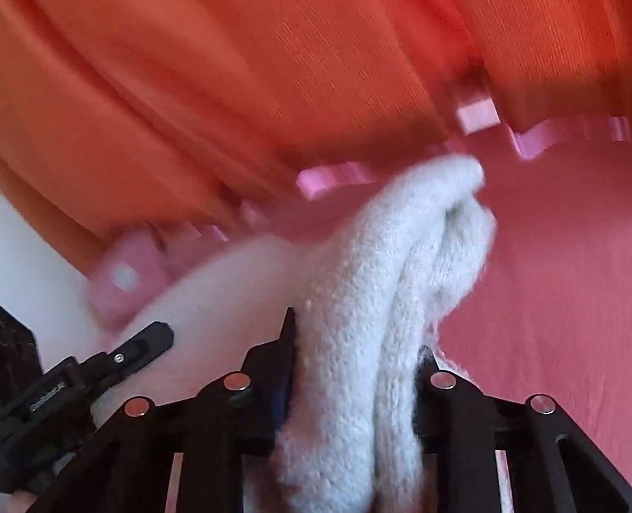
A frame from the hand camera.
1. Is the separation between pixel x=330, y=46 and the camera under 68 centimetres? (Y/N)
Y
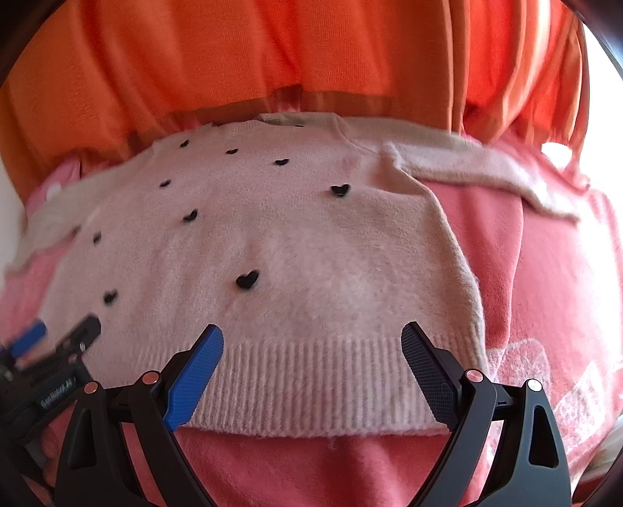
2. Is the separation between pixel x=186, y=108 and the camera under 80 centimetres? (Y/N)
Y
